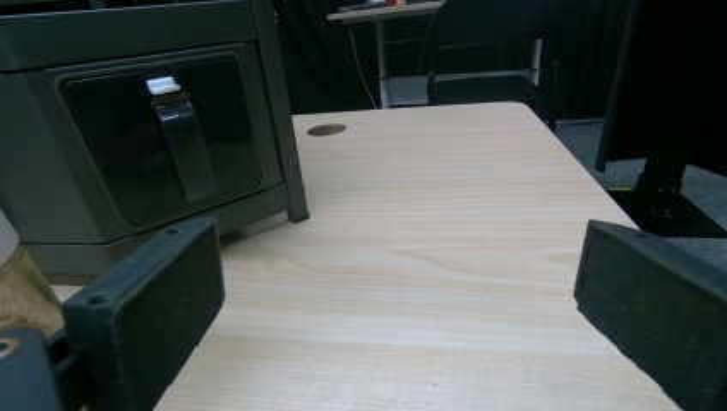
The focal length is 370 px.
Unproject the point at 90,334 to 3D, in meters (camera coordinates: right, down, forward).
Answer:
(-0.042, 0.020, 0.057)

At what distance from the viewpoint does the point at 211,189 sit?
26.8 cm

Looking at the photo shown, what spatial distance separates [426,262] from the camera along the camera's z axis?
0.823 feet

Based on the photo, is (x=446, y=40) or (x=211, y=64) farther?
(x=446, y=40)

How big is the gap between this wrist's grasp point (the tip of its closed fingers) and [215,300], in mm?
53

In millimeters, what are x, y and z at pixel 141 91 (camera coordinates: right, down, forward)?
(-141, -73, 235)

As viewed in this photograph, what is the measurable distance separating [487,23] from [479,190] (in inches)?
45.60

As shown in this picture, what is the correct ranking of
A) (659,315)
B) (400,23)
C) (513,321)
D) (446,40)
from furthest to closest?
1. (400,23)
2. (446,40)
3. (513,321)
4. (659,315)

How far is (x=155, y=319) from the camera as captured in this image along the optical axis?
0.215ft

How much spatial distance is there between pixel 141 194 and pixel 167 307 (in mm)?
226

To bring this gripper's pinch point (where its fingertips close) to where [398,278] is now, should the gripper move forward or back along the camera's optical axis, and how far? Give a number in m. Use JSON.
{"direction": "forward", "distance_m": 0.126}

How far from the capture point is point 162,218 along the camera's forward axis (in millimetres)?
272

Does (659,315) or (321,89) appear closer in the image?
(659,315)

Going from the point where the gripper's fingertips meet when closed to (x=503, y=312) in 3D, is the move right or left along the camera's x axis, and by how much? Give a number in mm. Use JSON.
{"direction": "right", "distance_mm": 68}

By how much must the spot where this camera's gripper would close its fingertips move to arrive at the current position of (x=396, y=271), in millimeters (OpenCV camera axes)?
(13, 37, 132)

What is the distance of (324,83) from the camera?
7.526ft

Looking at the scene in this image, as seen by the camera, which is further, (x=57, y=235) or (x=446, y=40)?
(x=446, y=40)

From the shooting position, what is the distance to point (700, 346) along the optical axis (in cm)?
6.4

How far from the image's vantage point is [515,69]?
195.9cm

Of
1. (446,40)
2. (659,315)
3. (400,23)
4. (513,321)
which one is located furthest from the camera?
(400,23)

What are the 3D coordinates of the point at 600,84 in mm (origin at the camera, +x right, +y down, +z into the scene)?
(1391, -709, 2167)

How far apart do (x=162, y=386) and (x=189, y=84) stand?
227 mm

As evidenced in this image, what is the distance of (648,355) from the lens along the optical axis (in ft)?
0.238

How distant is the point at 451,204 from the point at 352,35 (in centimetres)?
205.2

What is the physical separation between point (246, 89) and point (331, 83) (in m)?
2.131

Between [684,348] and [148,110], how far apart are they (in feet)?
0.911

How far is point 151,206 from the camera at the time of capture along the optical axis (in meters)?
0.266
